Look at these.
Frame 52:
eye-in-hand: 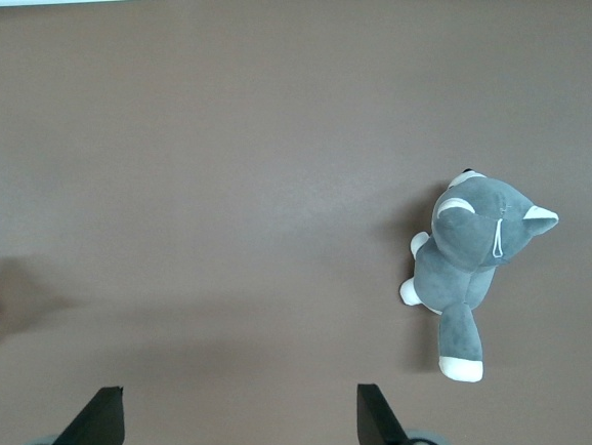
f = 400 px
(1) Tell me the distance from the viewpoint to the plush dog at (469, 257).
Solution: ~19.1 inches
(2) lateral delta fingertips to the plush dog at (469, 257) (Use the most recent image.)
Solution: right 10.4 inches
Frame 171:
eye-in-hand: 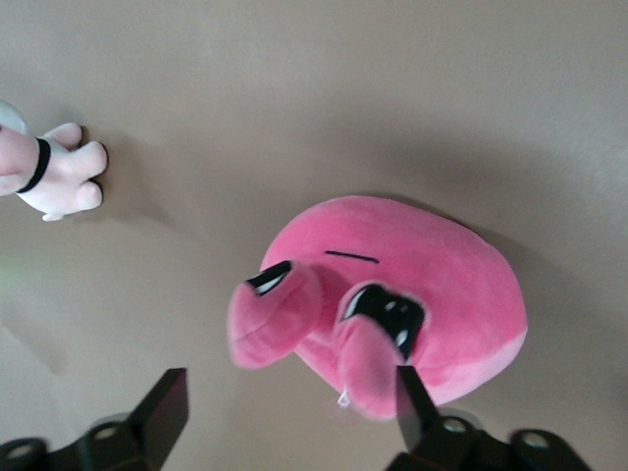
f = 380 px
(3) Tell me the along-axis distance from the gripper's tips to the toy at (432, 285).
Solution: ~1.0 inches
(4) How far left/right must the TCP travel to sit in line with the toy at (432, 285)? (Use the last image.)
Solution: right 2.7 inches
